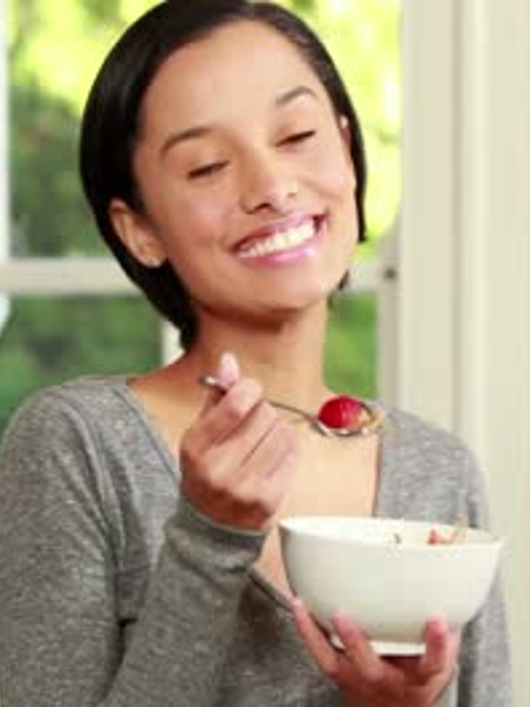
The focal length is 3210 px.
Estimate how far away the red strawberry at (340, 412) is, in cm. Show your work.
Endpoints: (317, 412), (369, 412)
True span: about 3.4 cm
Span in the image = 369 - 317 = 52 px
Distance = focal length * true span / span in the image = 3210 * 3.4 / 52 = 209.9 cm
